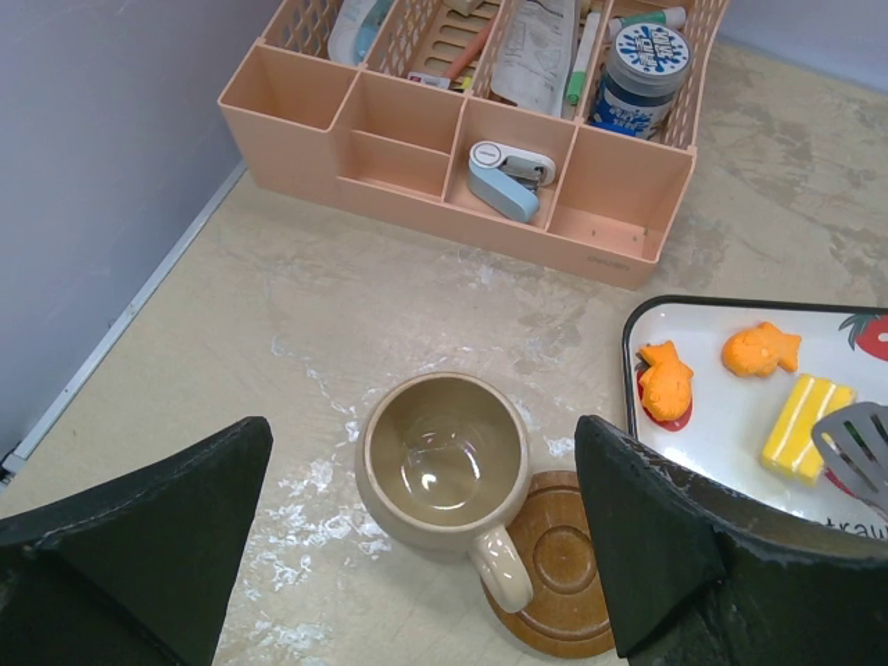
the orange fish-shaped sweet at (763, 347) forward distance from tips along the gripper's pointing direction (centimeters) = 17.2
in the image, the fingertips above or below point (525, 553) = above
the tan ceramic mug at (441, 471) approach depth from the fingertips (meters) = 0.092
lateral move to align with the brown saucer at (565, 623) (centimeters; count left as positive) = -7.7
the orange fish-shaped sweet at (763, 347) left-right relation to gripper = right
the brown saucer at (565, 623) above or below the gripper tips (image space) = below
